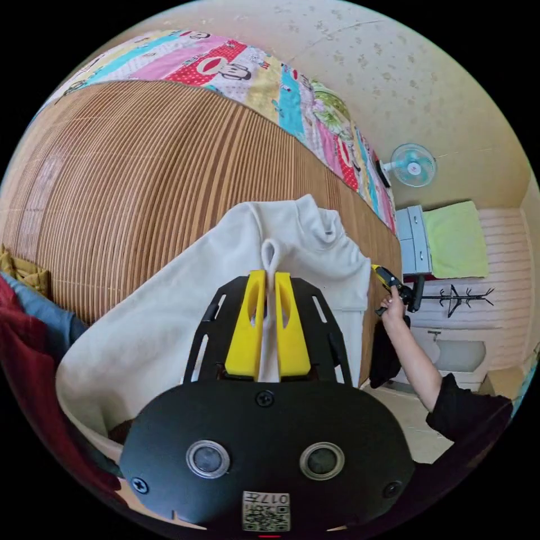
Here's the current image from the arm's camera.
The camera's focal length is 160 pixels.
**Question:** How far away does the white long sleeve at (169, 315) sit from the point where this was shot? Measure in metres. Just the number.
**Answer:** 0.160

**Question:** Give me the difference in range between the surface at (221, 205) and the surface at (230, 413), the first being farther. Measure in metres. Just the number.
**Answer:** 0.181

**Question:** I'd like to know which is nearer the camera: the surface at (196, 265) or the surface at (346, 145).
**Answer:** surface at (196, 265)

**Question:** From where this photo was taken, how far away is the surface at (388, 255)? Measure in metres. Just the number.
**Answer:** 0.783

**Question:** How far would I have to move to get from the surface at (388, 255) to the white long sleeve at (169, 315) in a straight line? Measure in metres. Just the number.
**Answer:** 1.033

